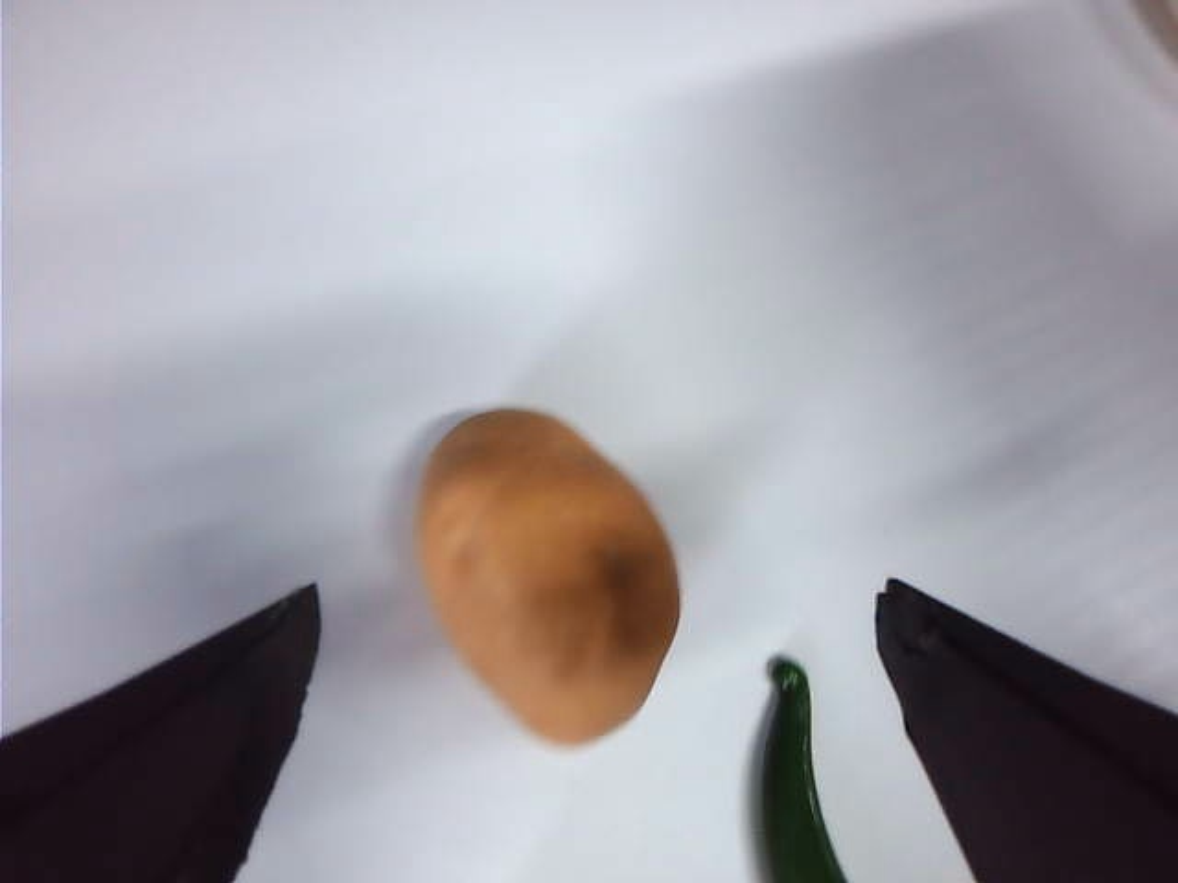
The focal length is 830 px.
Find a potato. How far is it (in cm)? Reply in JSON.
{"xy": [549, 573], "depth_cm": 20.3}
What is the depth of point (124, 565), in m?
0.248
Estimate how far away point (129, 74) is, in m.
0.292
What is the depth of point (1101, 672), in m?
0.296
